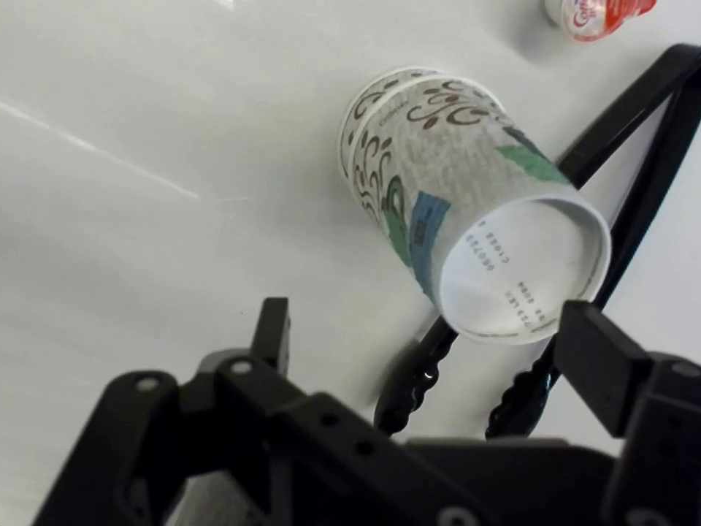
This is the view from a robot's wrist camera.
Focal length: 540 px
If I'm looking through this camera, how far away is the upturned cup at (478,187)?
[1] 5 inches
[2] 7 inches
[2] 7 inches
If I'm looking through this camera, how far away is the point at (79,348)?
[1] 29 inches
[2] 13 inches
[2] 13 inches
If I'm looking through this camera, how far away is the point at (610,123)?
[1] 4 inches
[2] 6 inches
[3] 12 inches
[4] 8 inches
[3] 12 inches
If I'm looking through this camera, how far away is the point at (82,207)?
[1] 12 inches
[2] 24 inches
[1] 12 inches
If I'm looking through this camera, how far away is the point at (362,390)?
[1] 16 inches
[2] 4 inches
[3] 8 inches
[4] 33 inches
[1] 16 inches
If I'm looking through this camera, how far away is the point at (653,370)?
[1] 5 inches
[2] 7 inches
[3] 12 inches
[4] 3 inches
[1] 5 inches
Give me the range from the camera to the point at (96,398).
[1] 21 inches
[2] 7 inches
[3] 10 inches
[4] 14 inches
[4] 14 inches
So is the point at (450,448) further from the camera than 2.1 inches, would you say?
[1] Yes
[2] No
[1] Yes
